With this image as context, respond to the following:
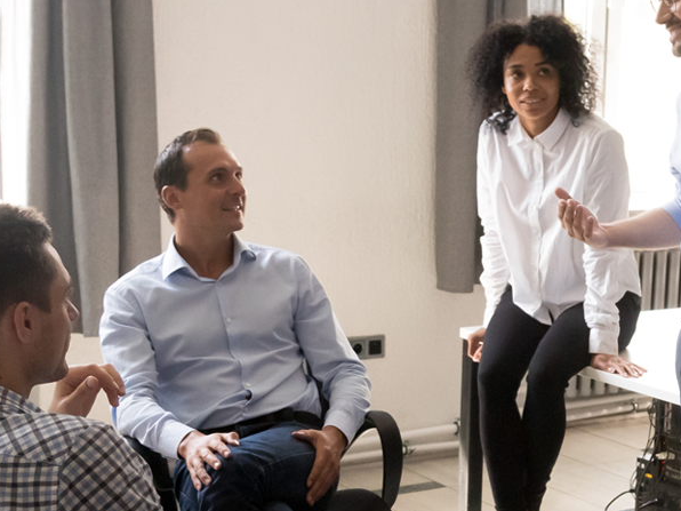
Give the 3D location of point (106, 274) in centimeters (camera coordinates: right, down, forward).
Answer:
(-63, 5, 353)

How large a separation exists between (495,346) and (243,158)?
119cm

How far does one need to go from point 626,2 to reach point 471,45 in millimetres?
948

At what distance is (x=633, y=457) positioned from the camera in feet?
13.7

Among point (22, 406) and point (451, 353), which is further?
point (451, 353)

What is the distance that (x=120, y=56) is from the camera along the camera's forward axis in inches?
140

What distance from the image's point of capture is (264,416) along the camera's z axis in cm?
246

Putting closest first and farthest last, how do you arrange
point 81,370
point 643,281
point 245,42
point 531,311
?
1. point 81,370
2. point 531,311
3. point 245,42
4. point 643,281

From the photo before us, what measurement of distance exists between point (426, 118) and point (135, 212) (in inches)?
40.8

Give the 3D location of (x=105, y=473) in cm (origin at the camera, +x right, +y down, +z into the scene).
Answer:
(-27, 25, 149)

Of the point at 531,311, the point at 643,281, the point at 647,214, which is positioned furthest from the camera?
the point at 643,281

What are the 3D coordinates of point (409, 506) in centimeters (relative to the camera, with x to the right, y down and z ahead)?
(21, 75, 370)

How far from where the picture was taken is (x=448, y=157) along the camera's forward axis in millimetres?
4004

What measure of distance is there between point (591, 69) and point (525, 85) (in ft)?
1.30

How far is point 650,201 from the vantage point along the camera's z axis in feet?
15.7

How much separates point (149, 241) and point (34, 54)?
0.60 meters

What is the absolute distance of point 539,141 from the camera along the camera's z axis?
3.05m

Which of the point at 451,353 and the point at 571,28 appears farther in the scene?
the point at 451,353

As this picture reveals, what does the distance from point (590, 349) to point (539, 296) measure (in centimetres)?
24

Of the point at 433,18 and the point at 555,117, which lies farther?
the point at 433,18

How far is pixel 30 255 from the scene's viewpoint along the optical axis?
1.55 metres

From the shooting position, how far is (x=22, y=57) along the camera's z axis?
3459 mm

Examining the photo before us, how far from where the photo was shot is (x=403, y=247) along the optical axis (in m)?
4.12
